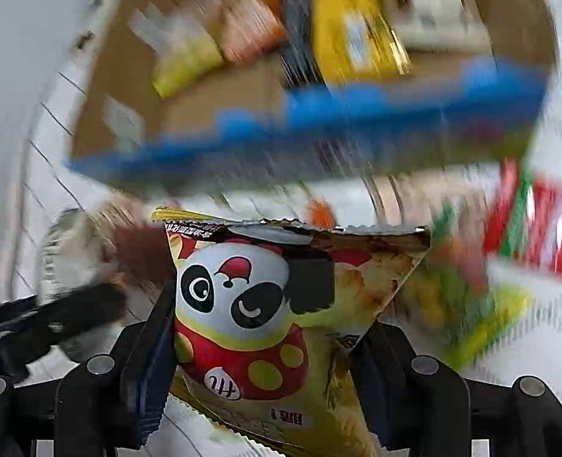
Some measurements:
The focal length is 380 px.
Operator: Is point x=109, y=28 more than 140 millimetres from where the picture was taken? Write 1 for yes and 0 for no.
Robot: 1
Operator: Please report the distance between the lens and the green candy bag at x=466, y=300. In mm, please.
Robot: In camera coordinates, the green candy bag at x=466, y=300 has a depth of 241 millimetres.
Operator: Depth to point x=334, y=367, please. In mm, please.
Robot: The camera depth at point x=334, y=367 is 92 millimetres.
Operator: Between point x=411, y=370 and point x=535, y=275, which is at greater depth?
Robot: From the camera's viewpoint, the farther of point x=411, y=370 and point x=535, y=275 is point x=535, y=275.
